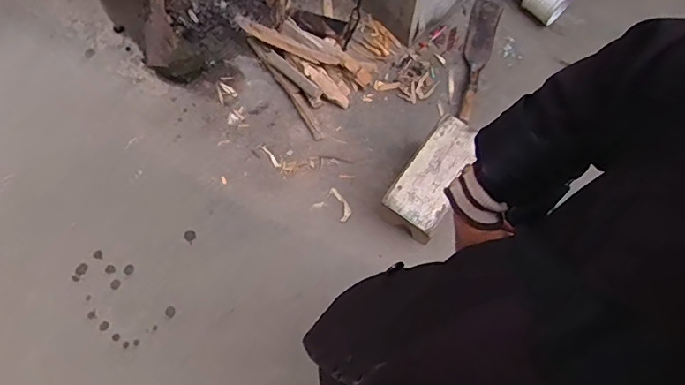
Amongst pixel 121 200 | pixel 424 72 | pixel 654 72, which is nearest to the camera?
pixel 654 72

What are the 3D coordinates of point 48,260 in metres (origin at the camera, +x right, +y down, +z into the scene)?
(-0.719, 0.168, 1.253)

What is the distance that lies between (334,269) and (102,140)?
28.74 inches

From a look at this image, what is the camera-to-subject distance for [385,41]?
147.6 cm

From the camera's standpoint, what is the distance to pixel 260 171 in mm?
1374

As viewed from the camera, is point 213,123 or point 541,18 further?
point 541,18

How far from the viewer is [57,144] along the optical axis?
1.397m

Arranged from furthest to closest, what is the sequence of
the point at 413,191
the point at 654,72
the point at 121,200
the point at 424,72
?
the point at 424,72, the point at 121,200, the point at 413,191, the point at 654,72

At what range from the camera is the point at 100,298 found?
1.214 metres

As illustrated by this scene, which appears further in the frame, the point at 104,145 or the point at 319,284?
the point at 104,145

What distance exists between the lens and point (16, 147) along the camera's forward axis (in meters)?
1.387

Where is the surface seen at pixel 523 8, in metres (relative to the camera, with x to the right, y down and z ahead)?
(0.568, -0.579, 1.610)

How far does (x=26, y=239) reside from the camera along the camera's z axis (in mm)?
1283

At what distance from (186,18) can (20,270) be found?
0.807 m

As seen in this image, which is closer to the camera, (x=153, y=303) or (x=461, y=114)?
(x=153, y=303)

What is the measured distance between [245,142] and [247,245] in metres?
0.298

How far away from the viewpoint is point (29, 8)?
1.534 m

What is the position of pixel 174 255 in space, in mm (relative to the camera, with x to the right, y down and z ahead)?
(-415, 156, 1261)

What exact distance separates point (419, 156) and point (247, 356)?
0.612 m

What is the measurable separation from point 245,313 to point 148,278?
253mm

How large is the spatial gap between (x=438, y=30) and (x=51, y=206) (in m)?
1.173

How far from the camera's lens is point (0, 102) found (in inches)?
56.18

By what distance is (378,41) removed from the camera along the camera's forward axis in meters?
1.477
